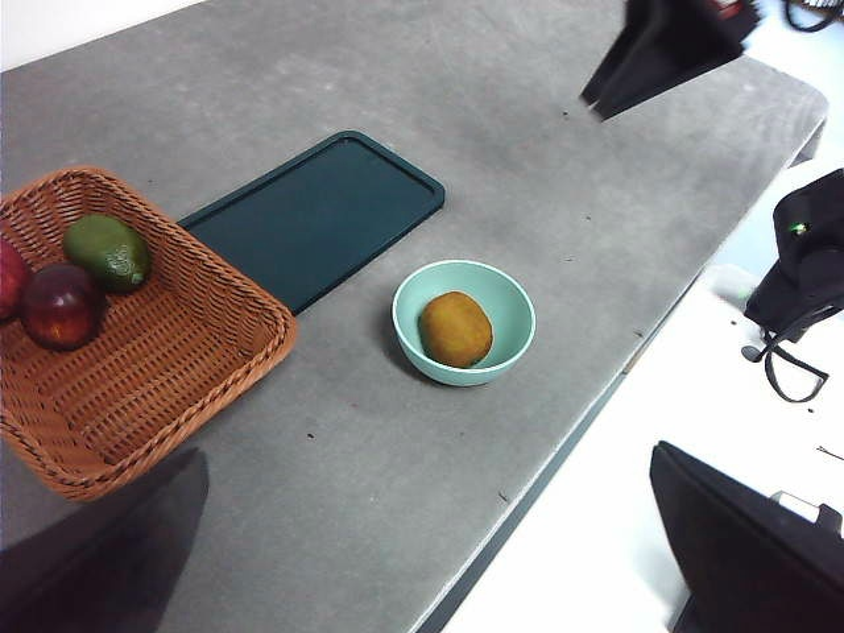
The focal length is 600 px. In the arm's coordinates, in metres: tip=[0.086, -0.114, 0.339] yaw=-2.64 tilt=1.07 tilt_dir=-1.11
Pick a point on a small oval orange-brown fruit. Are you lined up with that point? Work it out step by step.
Small oval orange-brown fruit: pixel (455, 329)
Where the gripper would land if lowered straight down: below the image
Gap right in the image ≈ 0.037 m
Gap up in the image ≈ 0.261 m
Image right, in the arm's axes = (cos(yaw), sin(yaw)) = (cos(-2.64), sin(-2.64)) = (-0.877, -0.481)
Image up, in the arm's axes = (-sin(yaw), cos(yaw)) = (0.481, -0.877)
Move = gap right · image right + gap up · image up = 0.037 · (-0.877, -0.481) + 0.261 · (0.481, -0.877) = (0.093, -0.247) m
Goal = tip + move = (0.086, -0.114) + (0.093, -0.247) = (0.179, -0.361) m
Distance to move = √(0.093² + (-0.247)²) = 0.264 m
Lined up (within 0.02 m)? 0.264 ≥ 0.02, so no
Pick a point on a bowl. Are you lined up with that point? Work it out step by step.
Bowl: pixel (505, 302)
Where the gripper would land if lowered straight down: below the image
Gap right in the image ≈ 0.083 m
Gap up in the image ≈ 0.298 m
Image right, in the arm's axes = (cos(yaw), sin(yaw)) = (cos(-2.64), sin(-2.64)) = (-0.877, -0.481)
Image up, in the arm's axes = (-sin(yaw), cos(yaw)) = (0.481, -0.877)
Move = gap right · image right + gap up · image up = 0.083 · (-0.877, -0.481) + 0.298 · (0.481, -0.877) = (0.071, -0.301) m
Goal = tip + move = (0.086, -0.114) + (0.071, -0.301) = (0.157, -0.415) m
Distance to move = √(0.071² + (-0.301)²) = 0.309 m
Lined up (within 0.02 m)? 0.309 ≥ 0.02, so no
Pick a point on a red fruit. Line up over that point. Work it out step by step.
Red fruit: pixel (62, 306)
Where the gripper would land if lowered straight down: below the image
Gap right in the image ≈ -0.265 m
Gap up in the image ≈ 0.245 m
Image right, in the arm's axes = (cos(yaw), sin(yaw)) = (cos(-2.64), sin(-2.64)) = (-0.877, -0.481)
Image up, in the arm's axes = (-sin(yaw), cos(yaw)) = (0.481, -0.877)
Move = gap right · image right + gap up · image up = -0.265 · (-0.877, -0.481) + 0.245 · (0.481, -0.877) = (0.350, -0.087) m
Goal = tip + move = (0.086, -0.114) + (0.350, -0.087) = (0.436, -0.201) m
Distance to move = √(0.350² + (-0.087)²) = 0.361 m
Lined up to begin with (within 0.02 m)? 0.361 ≥ 0.02, so no
